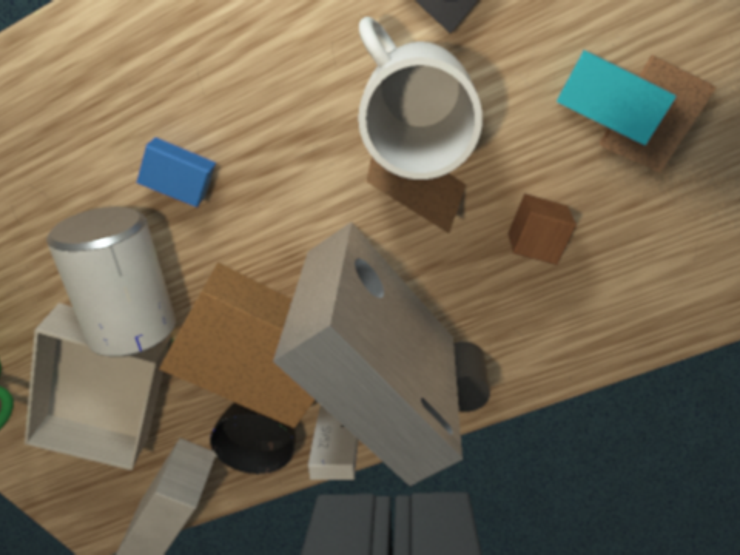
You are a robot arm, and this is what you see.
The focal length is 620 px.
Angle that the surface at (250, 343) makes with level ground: 0 deg
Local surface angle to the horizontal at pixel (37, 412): 90 deg
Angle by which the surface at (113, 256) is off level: 37 deg
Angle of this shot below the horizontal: 58 deg
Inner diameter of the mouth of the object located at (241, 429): 0.085 m
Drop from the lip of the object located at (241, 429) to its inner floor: 0.028 m
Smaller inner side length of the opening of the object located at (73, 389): 0.100 m
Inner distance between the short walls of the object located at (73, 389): 0.146 m
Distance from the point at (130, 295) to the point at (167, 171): 0.105 m
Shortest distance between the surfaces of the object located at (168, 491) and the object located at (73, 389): 0.028 m
